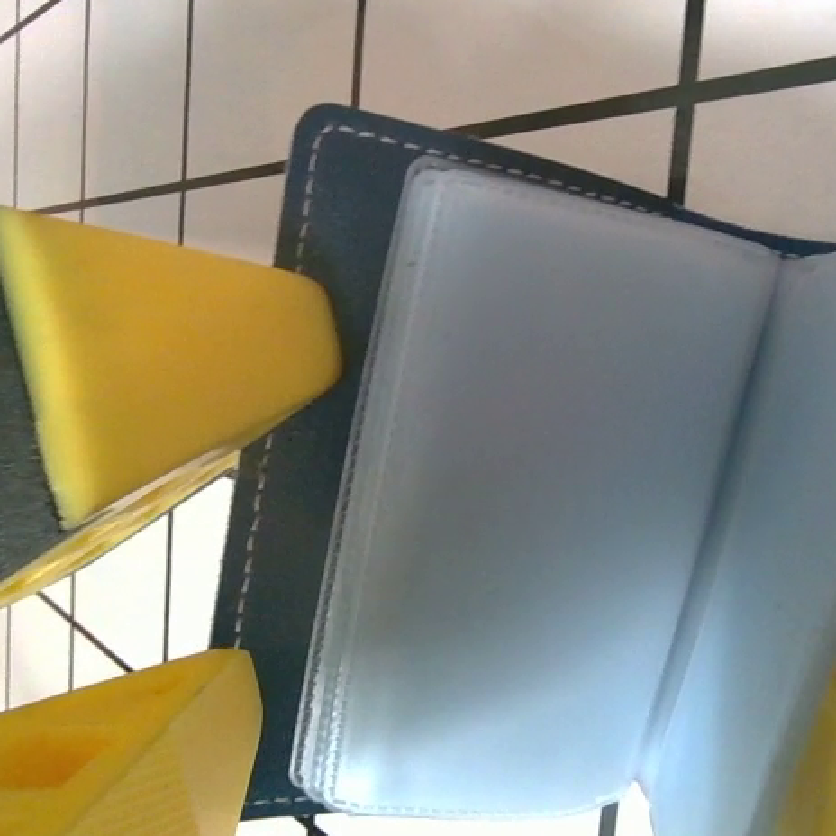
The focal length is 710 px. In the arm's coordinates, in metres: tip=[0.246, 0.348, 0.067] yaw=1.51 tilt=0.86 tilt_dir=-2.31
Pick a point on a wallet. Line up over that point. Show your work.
Wallet: pixel (489, 492)
Where the gripper would land: (697, 606)
Offset right in the image ≈ 0.004 m
Offset up in the image ≈ 0.025 m
Image right, in the arm's axes = (cos(yaw), sin(yaw)) = (cos(1.51), sin(1.51)) = (0.061, 0.998)
Image up, in the arm's axes = (-sin(yaw), cos(yaw)) = (-0.998, 0.061)
Move = offset right × image right + offset up × image up = 0.004 × (0.061, 0.998) + 0.025 × (-0.998, 0.061) = (-0.025, 0.006) m
New position = tip + move = (0.246, 0.348) + (-0.025, 0.006) = (0.221, 0.354) m
Distance to move = √((-0.025)² + 0.006²) = 0.026 m
Already lined up (within 0.02 m)? 0.026 ≥ 0.02, so no
